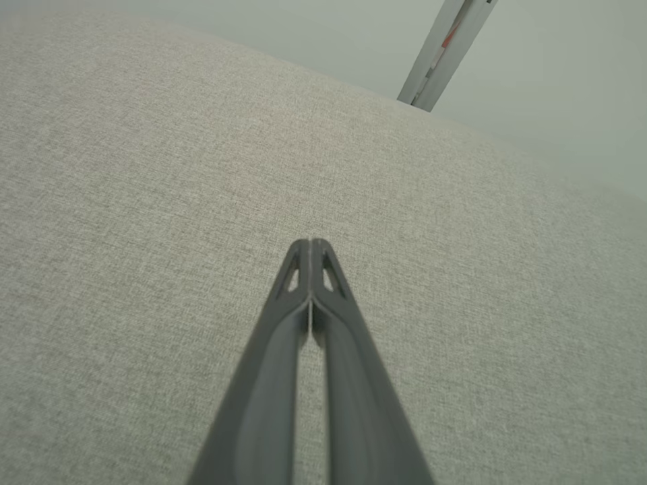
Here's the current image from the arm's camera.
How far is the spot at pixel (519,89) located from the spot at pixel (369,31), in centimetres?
~31.2 cm
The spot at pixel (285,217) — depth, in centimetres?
Estimated at 19.5 cm.
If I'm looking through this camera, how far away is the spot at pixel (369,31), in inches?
It's roughly 22.8 in from the lens.
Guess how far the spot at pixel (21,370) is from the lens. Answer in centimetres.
I'd say 11.3 cm.
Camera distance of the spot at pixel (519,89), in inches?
Roughly 25.0 in from the viewpoint.
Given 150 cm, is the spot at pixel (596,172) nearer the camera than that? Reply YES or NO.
YES
